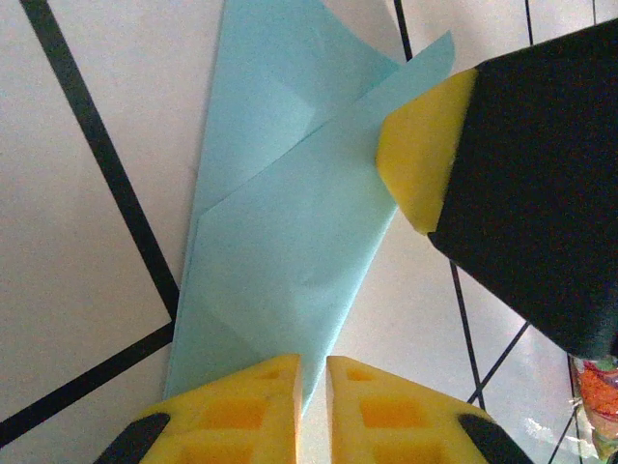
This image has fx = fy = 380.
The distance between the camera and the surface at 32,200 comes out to 6.5 centimeters.
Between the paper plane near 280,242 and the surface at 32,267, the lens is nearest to the surface at 32,267.
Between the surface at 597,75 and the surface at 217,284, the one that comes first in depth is the surface at 597,75.
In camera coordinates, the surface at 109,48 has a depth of 7.1 centimeters.
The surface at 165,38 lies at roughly 7.7 centimeters from the camera.
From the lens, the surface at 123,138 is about 7.3 centimeters away.
